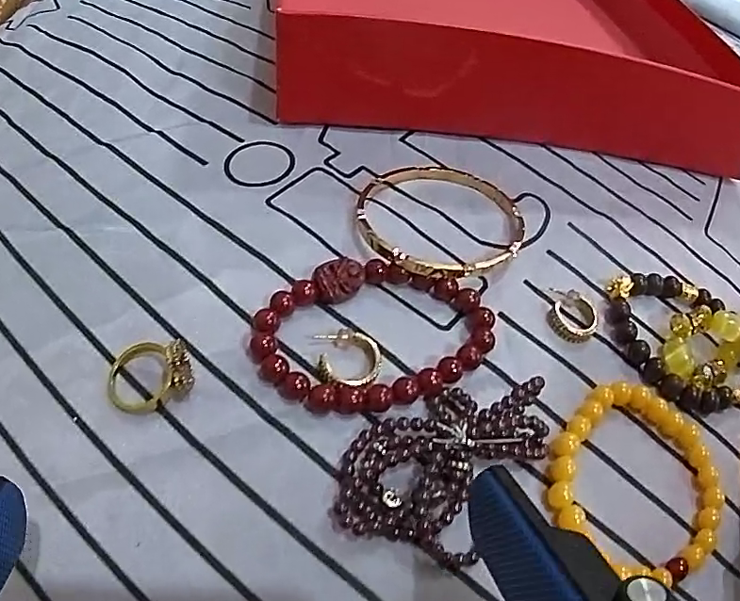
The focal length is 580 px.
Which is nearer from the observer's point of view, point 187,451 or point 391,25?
point 187,451

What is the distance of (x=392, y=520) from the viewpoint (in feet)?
0.434

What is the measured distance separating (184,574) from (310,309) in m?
0.084

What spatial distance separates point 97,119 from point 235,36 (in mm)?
92

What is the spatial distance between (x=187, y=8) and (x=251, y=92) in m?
0.099

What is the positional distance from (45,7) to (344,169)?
0.753ft

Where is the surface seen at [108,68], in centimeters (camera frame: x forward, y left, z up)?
(23.5, 11.7, 11.0)

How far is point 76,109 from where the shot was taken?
0.215 m

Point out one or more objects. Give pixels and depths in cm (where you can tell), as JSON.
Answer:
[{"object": "gold ring", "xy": [145, 380]}, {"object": "dark red bead bracelet", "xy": [370, 335]}, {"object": "empty red box", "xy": [506, 76], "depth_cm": 21.2}, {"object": "purple bead strand", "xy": [421, 472]}, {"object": "rose-gold bangle", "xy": [440, 222]}]

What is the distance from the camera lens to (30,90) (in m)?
0.220

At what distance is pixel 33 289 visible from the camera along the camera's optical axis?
0.520ft

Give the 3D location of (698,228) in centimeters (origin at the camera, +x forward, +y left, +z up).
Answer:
(22.7, -14.8, 3.1)

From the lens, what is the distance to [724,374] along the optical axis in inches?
6.92

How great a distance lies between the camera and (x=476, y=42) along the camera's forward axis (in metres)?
0.199

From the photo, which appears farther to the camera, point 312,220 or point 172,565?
point 312,220

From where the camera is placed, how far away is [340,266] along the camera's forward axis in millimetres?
175

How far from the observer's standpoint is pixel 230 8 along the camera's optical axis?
0.287 metres

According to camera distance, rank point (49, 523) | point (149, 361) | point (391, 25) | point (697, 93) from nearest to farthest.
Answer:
1. point (49, 523)
2. point (149, 361)
3. point (391, 25)
4. point (697, 93)
